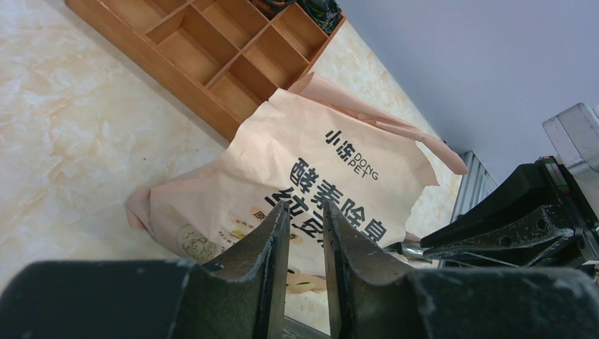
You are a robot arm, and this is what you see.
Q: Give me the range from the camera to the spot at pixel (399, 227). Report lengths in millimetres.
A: 267 mm
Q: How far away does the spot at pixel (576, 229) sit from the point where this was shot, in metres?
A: 0.20 m
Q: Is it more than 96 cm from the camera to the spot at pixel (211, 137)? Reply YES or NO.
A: NO
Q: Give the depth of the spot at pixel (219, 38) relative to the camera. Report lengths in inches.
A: 16 in
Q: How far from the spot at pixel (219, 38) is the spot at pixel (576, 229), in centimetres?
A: 41 cm
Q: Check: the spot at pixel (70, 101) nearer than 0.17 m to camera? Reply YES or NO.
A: NO
